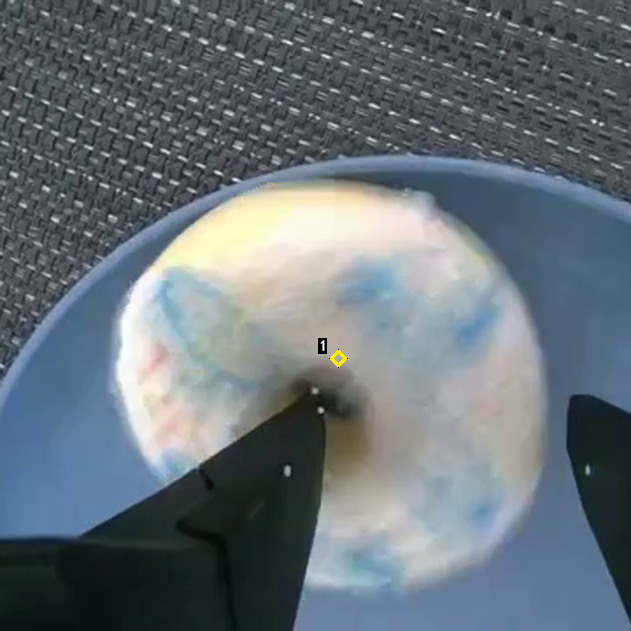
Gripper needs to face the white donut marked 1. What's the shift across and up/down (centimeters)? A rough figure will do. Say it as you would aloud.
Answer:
Two centimetres to the left, one centimetre up
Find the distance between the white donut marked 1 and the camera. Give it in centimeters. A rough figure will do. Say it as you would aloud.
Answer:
Ten centimetres
